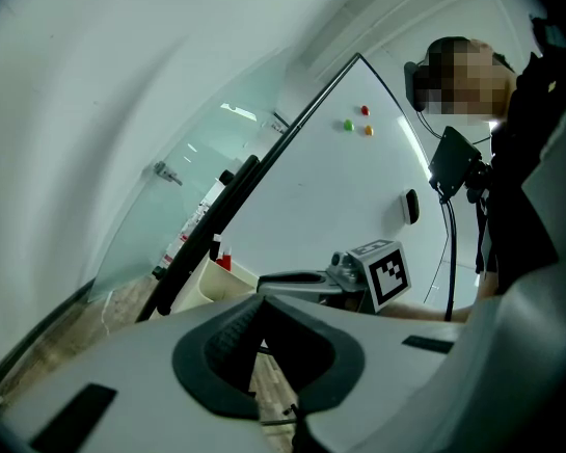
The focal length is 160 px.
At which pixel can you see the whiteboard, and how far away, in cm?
(349, 190), 34.3 cm

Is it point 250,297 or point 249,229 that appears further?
point 249,229

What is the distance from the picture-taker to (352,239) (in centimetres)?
36.9

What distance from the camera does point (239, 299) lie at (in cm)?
9.6

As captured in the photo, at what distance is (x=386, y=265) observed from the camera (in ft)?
0.568

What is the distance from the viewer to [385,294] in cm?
16.9

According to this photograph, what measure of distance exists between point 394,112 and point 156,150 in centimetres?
95.7

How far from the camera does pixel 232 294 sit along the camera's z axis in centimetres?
22.1

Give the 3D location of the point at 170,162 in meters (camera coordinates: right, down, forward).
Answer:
(-0.616, -0.353, 0.695)

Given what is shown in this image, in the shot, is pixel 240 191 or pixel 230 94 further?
pixel 230 94

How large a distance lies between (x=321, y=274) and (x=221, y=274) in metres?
0.148

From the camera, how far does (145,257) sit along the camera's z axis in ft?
2.778

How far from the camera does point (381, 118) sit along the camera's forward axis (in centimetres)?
36.5

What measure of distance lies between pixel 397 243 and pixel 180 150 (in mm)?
1000

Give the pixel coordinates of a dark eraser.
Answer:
[410,205]

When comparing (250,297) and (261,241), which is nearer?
(250,297)

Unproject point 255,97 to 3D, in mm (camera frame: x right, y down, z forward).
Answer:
(-183, -994, 970)

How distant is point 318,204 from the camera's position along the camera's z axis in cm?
31.5

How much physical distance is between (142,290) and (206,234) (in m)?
1.272
